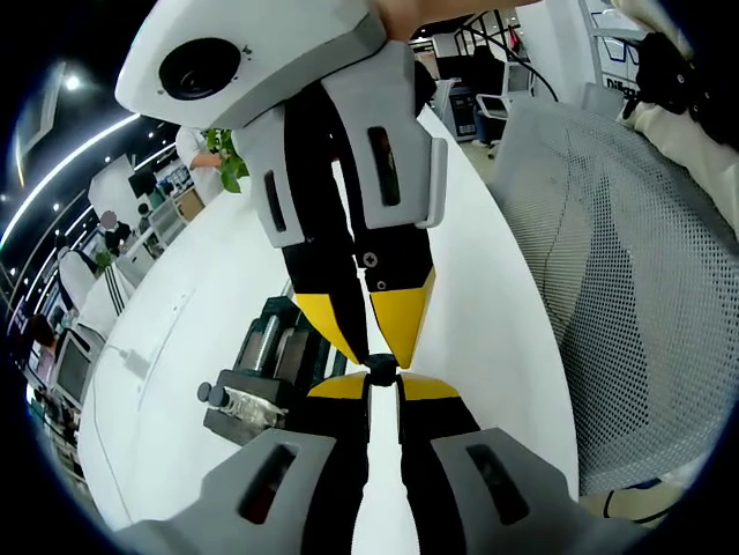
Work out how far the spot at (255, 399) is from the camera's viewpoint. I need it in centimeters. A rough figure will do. 15 cm
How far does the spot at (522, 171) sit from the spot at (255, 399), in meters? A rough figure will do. 0.39 m
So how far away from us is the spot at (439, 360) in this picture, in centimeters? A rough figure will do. 19 cm
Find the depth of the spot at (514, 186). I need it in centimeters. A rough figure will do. 29 cm
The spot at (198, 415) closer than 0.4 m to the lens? Yes
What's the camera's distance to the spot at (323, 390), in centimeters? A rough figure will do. 9 cm
